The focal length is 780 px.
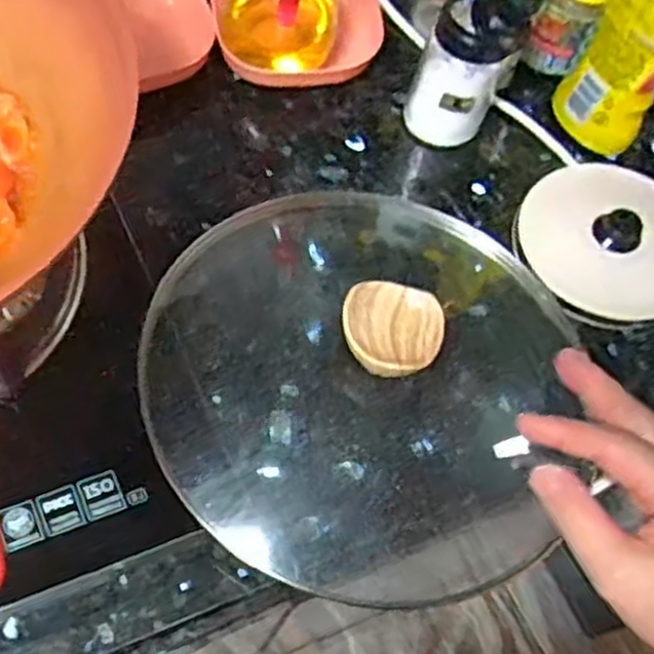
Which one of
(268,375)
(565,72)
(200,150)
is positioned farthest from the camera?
(565,72)

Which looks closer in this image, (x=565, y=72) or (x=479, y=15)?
(x=479, y=15)

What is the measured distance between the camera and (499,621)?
1.232 meters

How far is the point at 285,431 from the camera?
21.51 inches

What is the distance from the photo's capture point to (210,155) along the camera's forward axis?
2.177ft

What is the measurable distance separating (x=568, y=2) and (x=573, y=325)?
0.858 ft

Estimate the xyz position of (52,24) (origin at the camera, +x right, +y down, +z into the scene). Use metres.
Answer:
(-0.172, -0.186, 0.496)

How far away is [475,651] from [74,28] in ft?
3.544

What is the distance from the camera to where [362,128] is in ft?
2.278

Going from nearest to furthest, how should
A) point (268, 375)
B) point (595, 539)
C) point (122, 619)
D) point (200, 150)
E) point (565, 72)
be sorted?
point (595, 539), point (122, 619), point (268, 375), point (200, 150), point (565, 72)

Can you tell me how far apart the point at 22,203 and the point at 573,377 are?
33.1 centimetres

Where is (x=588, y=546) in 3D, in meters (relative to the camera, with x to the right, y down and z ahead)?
(0.109, 0.094, 0.341)

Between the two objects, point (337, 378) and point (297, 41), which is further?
point (297, 41)

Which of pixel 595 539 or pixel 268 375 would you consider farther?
pixel 268 375

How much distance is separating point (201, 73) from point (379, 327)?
308 millimetres

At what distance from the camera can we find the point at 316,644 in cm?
120.3

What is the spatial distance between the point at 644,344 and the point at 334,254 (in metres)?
0.253

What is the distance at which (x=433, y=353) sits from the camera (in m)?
0.500

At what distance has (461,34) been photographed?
623mm

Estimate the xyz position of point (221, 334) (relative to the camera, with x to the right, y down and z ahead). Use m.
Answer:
(-0.078, 0.007, 0.569)

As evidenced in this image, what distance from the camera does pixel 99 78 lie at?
0.483m

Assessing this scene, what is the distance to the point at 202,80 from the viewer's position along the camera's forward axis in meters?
0.682

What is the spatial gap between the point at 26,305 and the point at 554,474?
1.205 feet
